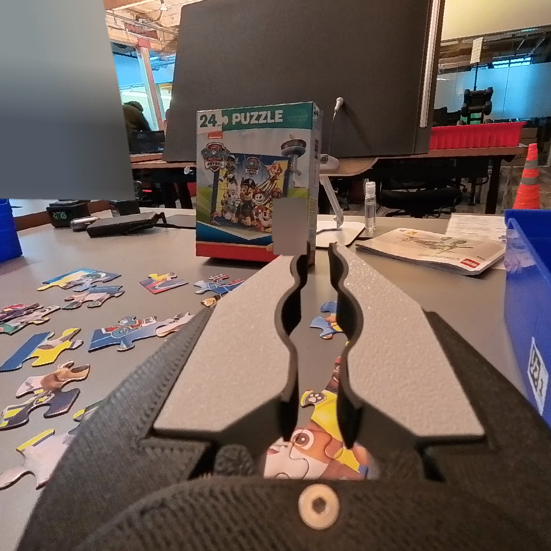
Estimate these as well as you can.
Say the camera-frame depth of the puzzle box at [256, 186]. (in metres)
0.476
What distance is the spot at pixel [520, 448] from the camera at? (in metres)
0.056
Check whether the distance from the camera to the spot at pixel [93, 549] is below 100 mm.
yes
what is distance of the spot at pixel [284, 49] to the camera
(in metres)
0.521
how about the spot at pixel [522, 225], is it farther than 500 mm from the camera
no
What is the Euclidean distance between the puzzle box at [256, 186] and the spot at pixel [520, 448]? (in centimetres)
45.4
